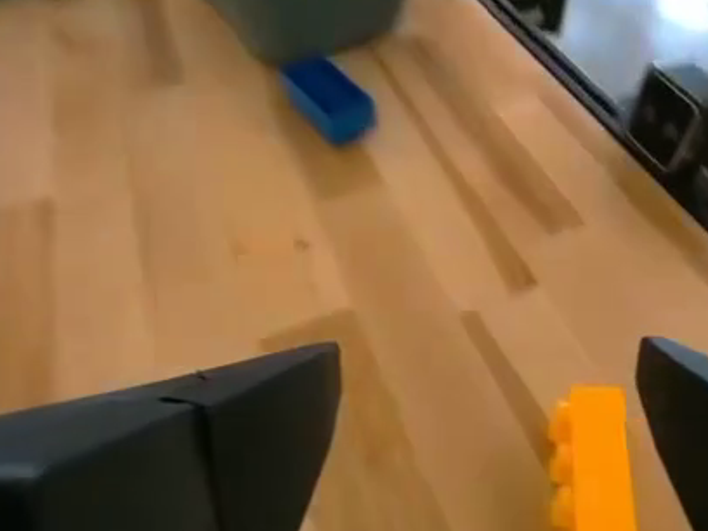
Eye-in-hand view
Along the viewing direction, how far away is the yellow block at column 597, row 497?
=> The camera sees the yellow block at column 597, row 497 at a depth of 17.1cm.
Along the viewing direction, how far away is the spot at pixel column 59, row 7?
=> The camera sees the spot at pixel column 59, row 7 at a depth of 49.2cm.
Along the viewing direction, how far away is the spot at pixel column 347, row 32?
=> The camera sees the spot at pixel column 347, row 32 at a depth of 39.9cm.
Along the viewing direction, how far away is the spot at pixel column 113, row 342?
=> The camera sees the spot at pixel column 113, row 342 at a depth of 27.6cm.
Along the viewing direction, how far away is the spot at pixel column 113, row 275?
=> The camera sees the spot at pixel column 113, row 275 at a depth of 30.3cm.
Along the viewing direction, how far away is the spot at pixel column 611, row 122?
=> The camera sees the spot at pixel column 611, row 122 at a depth of 32.8cm.
